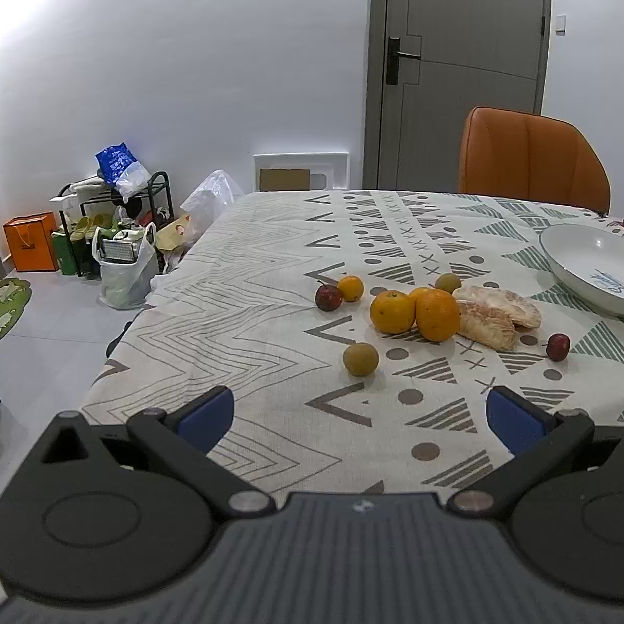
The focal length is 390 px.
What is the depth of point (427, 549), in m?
0.048
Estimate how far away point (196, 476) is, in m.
0.064
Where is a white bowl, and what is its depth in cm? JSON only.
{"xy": [613, 273], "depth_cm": 43.6}
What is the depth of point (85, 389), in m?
1.134
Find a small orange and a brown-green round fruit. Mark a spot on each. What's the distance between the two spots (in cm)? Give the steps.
Small orange: at (392, 308), depth: about 31.5 cm
Brown-green round fruit: at (361, 359), depth: about 27.7 cm
Offset in the image plane: about 4.4 cm
Depth offset = 31.5 - 27.7 = 3.8 cm
Straight-line distance = sqrt(offset in the image plane^2 + depth offset^2) = sqrt(4.4^2 + 3.8^2) = 5.8 cm
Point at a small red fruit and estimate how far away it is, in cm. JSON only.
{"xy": [559, 343], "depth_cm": 29.6}
